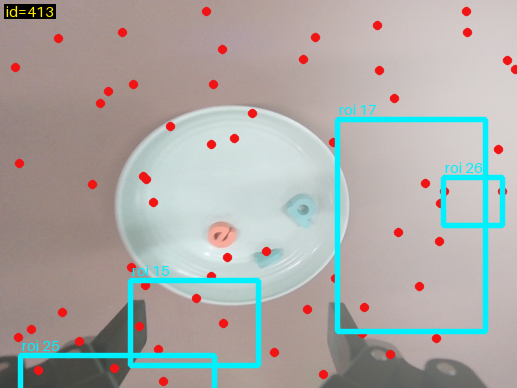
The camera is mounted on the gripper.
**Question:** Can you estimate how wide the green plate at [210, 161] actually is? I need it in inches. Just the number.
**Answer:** 7.8

